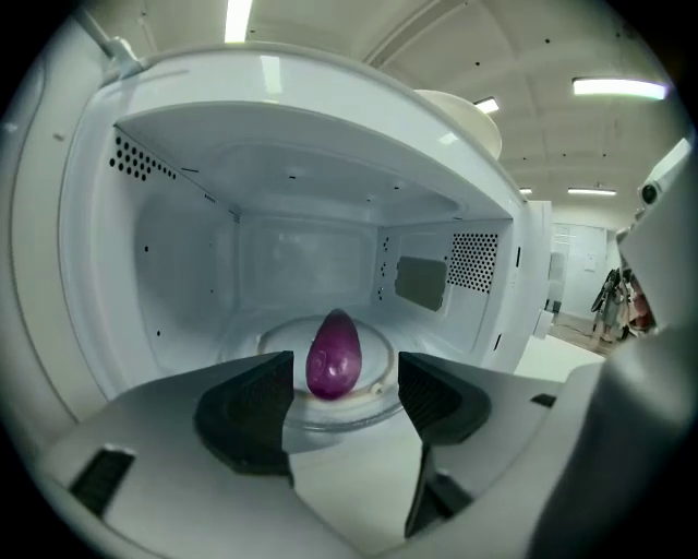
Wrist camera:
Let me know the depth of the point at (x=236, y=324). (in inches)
8.7 in
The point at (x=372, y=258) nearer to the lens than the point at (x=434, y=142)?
nope
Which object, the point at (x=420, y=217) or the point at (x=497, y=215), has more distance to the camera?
the point at (x=420, y=217)
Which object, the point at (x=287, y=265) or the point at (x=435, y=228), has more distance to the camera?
the point at (x=287, y=265)
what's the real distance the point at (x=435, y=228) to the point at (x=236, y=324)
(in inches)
13.2 in
